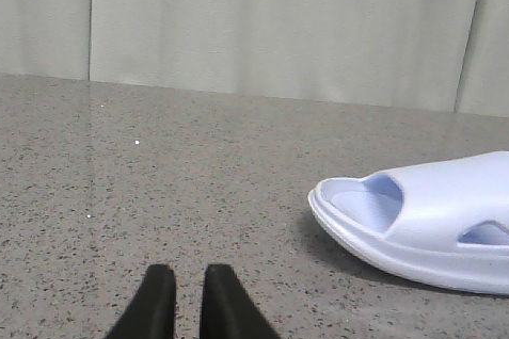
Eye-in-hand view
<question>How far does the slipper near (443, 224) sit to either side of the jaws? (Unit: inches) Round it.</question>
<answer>5 in to the right.</answer>
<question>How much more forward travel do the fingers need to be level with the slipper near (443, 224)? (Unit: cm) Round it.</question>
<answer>15 cm.</answer>
